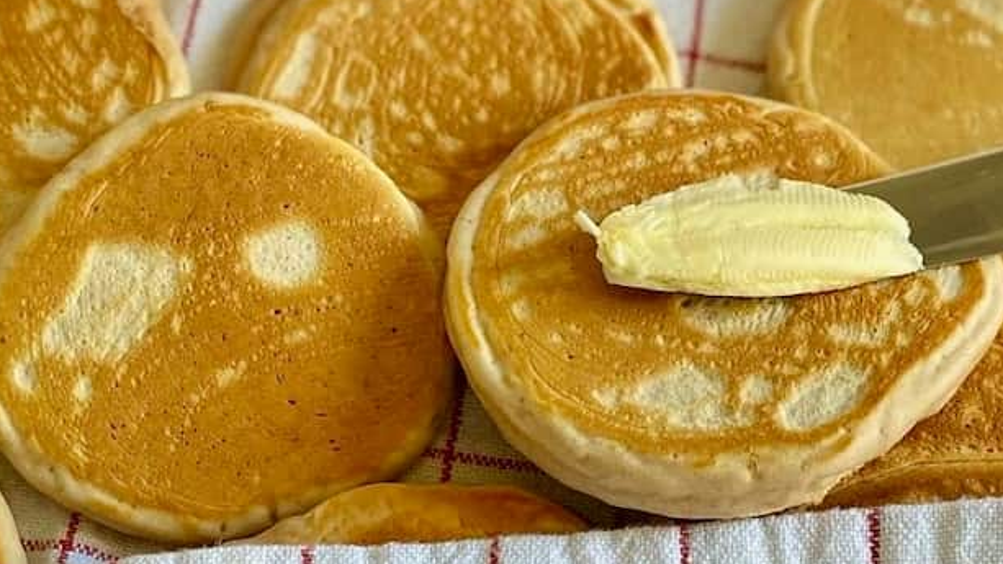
[request] What's the grasp width for the round pancake at (691, 350)?
[reply] Approximately 7.3 cm.
[request] What's the grasp width for the pat of butter?
[reply] Approximately 1.7 cm.
[request] How long is the pat of butter in actual size?
[reply] Approximately 4.5 cm.
[request] How much distance separates the camera from the round pancake at (691, 350)?
[reply] Approximately 40.6 cm.
[request] Estimate the distance from the camera to the pat of butter.
[reply] Approximately 40.7 cm.
